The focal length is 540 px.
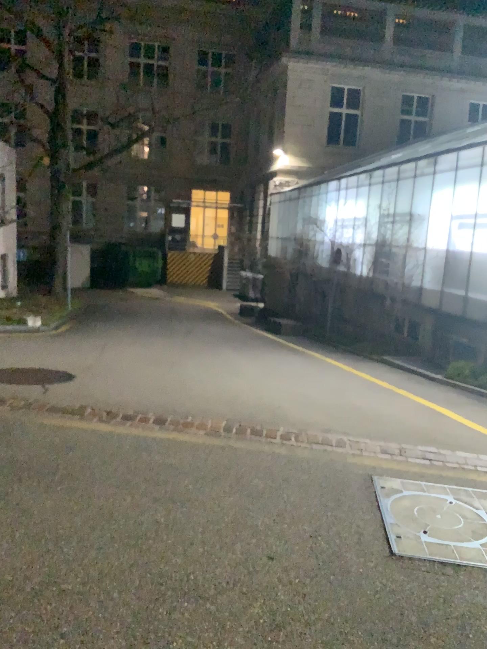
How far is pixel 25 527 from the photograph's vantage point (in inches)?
119

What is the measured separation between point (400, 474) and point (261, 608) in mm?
2048

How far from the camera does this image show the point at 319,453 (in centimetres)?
455

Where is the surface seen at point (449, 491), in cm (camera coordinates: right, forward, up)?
(151, 397, -127)

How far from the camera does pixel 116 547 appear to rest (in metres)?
2.92

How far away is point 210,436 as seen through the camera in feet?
15.5

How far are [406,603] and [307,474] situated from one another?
1.48 m

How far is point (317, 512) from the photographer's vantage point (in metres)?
3.53

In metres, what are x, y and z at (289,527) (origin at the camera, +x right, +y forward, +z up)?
(0.28, 3.31, -1.28)

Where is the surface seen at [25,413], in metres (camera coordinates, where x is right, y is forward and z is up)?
(-1.93, 4.83, -0.85)

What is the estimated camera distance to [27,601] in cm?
247

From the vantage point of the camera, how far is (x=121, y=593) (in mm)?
2566

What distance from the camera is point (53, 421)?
4.70 meters

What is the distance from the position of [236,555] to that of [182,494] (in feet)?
2.44

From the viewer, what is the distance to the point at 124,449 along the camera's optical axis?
4.28 m
